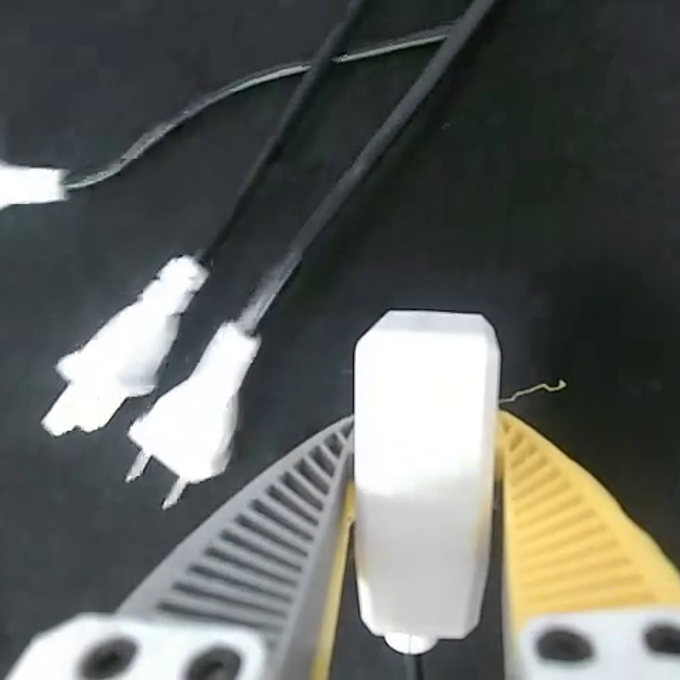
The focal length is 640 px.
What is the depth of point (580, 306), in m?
0.169
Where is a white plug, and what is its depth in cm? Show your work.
Position in the image: (115, 367)
Edges: (104, 326), (155, 382)
Apparent span = √((155 - 104)² + (382 - 326)²) = 76 px
True span ≈ 2.0 cm
Depth = focal length · true span / apparent span = 640 · 2.0 / 76 = 16.8 cm
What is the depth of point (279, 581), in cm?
8.6
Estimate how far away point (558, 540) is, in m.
0.094
